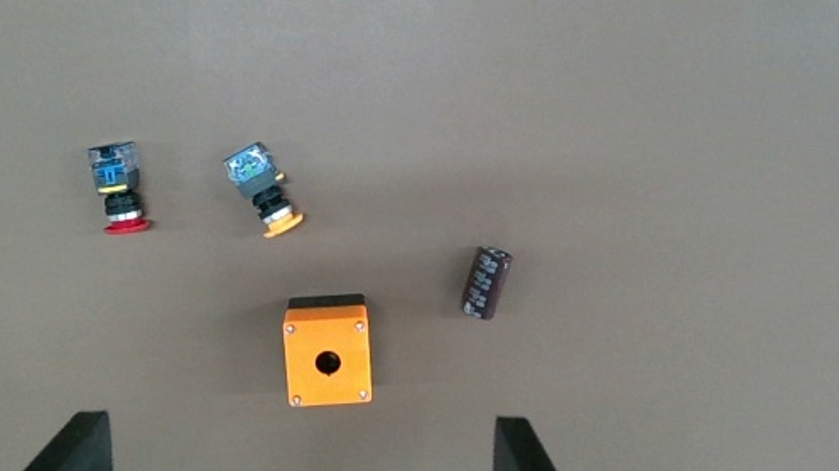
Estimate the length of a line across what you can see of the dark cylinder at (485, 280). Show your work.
Physical span ~ 6.7 cm
Endpoints: (474, 318), (496, 248)
Span in the image = sqrt((496 - 474)**2 + (318 - 248)**2) = 73 px
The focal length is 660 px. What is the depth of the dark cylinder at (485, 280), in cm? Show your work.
Distance from the camera = focal length * physical span / span in the image = 660 * 6.7 / 73 = 60.6 cm
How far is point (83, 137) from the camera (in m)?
0.579
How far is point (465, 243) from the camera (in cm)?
60.7
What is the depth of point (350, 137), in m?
0.585
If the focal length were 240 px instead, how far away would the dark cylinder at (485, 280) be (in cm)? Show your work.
Distance from the camera = focal length * physical span / span in the image = 240 * 6.7 / 73 = 22.0 cm
